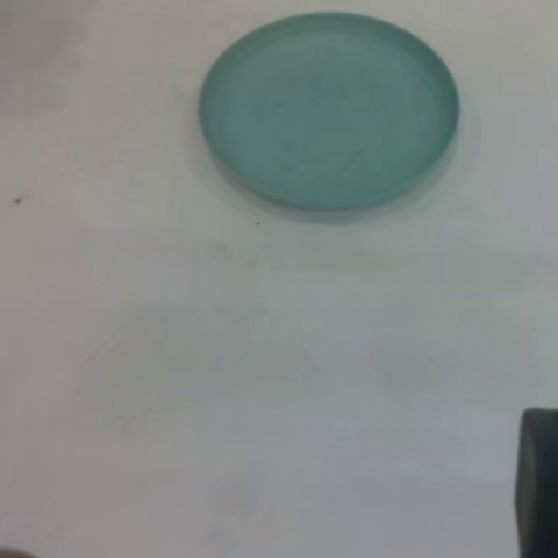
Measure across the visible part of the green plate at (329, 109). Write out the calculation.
Real size ~ 20.6 cm
Edges: (200, 111), (458, 111)
Size in the image = 458 - 200 = 258 px
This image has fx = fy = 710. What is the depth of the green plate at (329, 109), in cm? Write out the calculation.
Distance = focal length * real size / size in the image = 710 * 20.6 / 258 = 56.7 cm
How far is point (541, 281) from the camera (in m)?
0.503
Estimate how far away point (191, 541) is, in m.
0.410
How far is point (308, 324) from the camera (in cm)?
48.3
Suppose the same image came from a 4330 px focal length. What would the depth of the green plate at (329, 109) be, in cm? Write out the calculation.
Distance = focal length * real size / size in the image = 4330 * 20.6 / 258 = 345.7 cm
